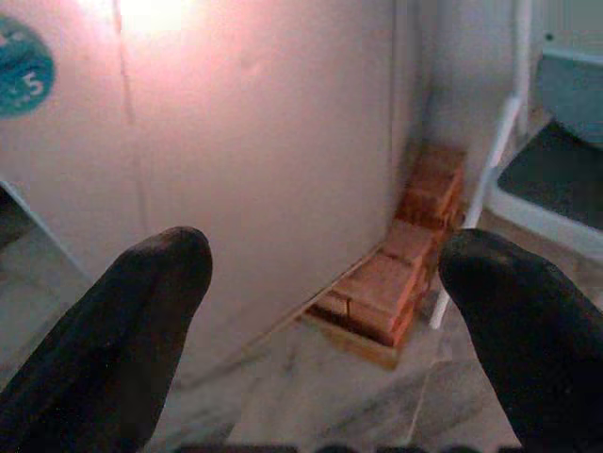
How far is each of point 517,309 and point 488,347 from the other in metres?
0.014

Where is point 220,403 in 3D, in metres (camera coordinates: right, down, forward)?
(-0.176, 0.375, 0.799)

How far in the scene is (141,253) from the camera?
0.258ft

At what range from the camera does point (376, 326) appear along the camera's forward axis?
0.774 meters

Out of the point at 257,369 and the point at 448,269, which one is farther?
the point at 257,369

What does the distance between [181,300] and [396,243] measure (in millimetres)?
732

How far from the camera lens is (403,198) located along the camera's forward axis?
34.38 inches

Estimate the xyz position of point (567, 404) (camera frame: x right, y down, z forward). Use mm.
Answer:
(43, 29, 62)

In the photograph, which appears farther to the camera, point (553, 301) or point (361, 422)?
point (361, 422)

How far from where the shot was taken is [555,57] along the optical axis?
1.586 ft

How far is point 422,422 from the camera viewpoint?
71.4 centimetres

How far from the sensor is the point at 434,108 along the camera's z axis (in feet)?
2.974

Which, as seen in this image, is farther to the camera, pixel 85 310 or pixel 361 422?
pixel 361 422

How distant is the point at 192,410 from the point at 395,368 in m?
0.434

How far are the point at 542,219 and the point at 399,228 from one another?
0.307 meters

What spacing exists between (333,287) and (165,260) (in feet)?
2.281

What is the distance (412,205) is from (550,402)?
842mm

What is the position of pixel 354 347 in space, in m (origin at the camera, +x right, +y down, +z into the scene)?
(0.111, 0.267, 0.828)

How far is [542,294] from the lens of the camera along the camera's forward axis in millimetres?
70

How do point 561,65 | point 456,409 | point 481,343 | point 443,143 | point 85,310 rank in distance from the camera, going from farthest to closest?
point 443,143 > point 456,409 > point 561,65 > point 481,343 > point 85,310

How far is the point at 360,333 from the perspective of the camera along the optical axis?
0.822 meters

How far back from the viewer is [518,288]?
0.075 meters

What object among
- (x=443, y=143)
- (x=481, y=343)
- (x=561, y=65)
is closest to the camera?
(x=481, y=343)
